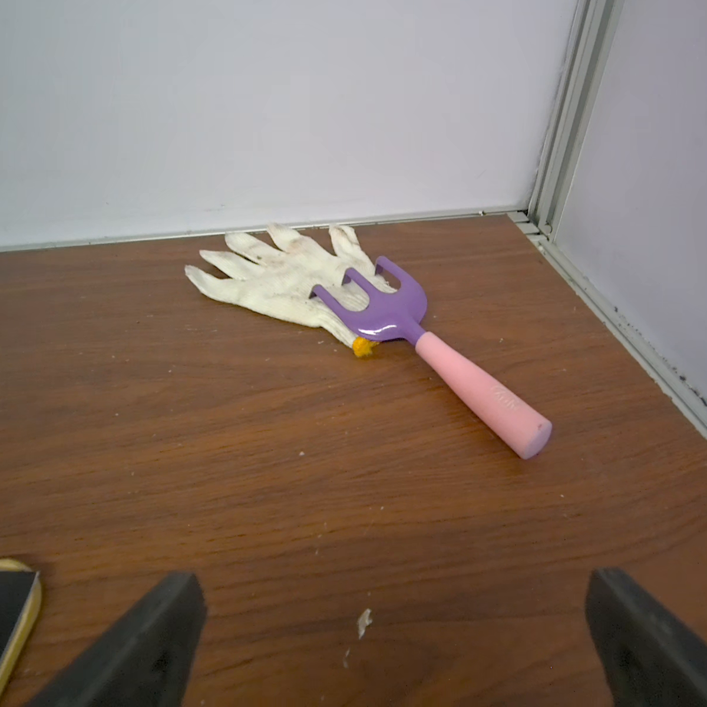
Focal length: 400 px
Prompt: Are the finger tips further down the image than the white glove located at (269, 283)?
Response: Yes.

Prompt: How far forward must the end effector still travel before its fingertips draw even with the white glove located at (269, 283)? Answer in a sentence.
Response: The approach-axis offset between the TCP and the white glove located at (269, 283) is 29.0 centimetres.

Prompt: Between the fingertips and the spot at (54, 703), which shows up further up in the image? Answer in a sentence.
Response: In the image, the fingertips appear further up.

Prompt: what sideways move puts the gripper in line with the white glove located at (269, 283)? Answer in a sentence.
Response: Lining my fingers up with the white glove located at (269, 283) takes a sideways move of 10.2 centimetres to the left.

